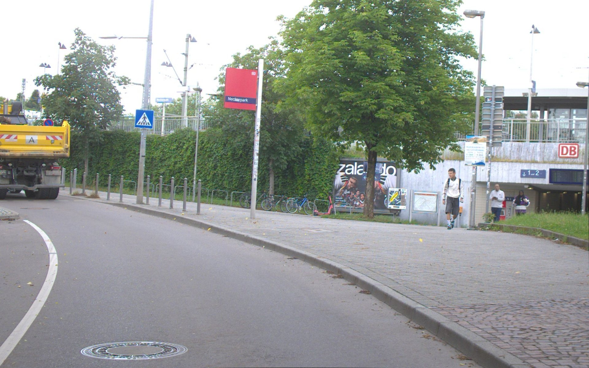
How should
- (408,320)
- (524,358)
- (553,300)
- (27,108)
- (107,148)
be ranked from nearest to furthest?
(524,358) < (408,320) < (553,300) < (27,108) < (107,148)

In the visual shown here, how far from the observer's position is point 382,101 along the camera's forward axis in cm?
3594

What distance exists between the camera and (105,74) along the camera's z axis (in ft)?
206

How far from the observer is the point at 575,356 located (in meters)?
7.92

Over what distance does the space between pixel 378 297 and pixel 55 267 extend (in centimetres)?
494

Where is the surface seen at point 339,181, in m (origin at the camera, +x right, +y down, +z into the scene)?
(2.49, 0.06, 56.00)

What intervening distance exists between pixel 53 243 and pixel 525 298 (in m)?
9.36

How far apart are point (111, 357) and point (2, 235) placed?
39.6 ft

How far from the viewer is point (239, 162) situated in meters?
59.0

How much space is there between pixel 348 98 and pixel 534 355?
94.1 ft

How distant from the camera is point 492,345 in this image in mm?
8463

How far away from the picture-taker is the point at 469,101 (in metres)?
37.5

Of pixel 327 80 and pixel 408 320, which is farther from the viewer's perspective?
pixel 327 80

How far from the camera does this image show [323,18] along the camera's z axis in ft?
134

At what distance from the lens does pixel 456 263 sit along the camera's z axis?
51.0ft

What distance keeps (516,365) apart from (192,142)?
53.7 m

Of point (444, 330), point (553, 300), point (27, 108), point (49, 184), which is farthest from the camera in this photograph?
point (27, 108)

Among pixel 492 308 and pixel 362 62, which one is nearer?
pixel 492 308

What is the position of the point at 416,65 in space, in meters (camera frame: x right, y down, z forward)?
(4.47, -4.13, 38.00)

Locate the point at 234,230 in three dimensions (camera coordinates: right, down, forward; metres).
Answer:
(-1.20, 1.04, 21.93)

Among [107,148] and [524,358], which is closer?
[524,358]

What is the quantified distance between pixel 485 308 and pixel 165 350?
358 centimetres

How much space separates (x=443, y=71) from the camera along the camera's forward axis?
123ft
